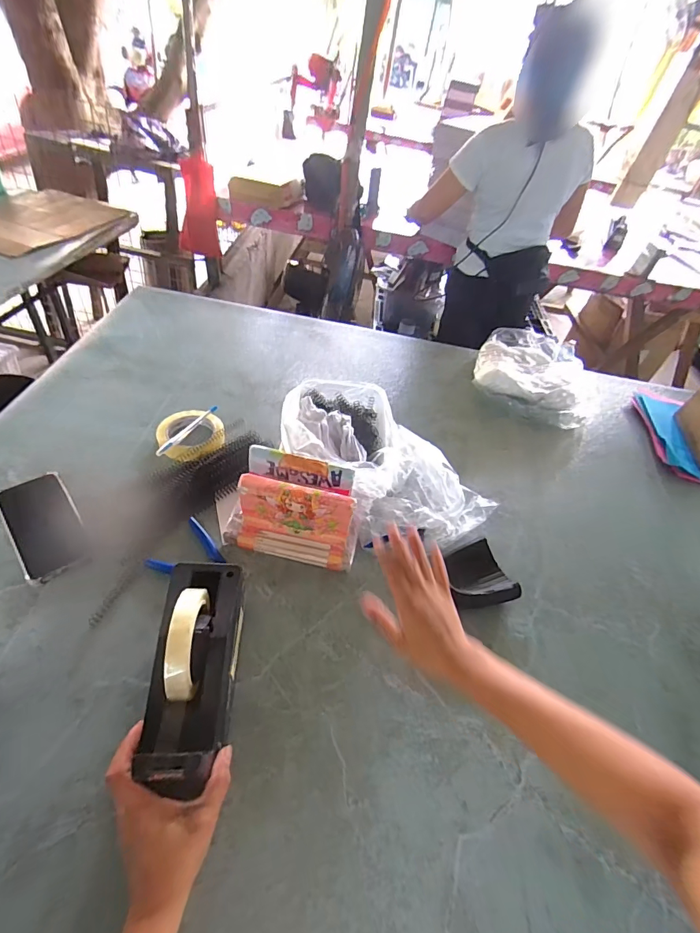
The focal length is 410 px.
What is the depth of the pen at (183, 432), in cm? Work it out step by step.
Edges: (156, 455), (217, 408)
Actual size parallel to the image plane ≈ 13.2 cm
Size in pixels = √((217 − 156)² + (455 − 408)²) = 77 px
Depth = focal length × actual size ÷ size in pixels = 410 × 13.2 ÷ 77 = 70.3 cm
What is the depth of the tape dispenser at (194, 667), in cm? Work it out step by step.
Edges: (220, 563), (170, 800)
Actual size parallel to the image plane ≈ 24.0 cm
Size in pixels = √((220 − 170)² + (800 − 563)²) = 242 px
Depth = focal length × actual size ÷ size in pixels = 410 × 24.0 ÷ 242 = 40.7 cm
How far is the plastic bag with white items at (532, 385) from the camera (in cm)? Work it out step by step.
Edges: (482, 346), (592, 406)
Actual size parallel to the image plane ≈ 29.6 cm
Size in pixels = √((592 − 482)² + (406 − 346)²) = 125 px
Depth = focal length × actual size ÷ size in pixels = 410 × 29.6 ÷ 125 = 97.1 cm
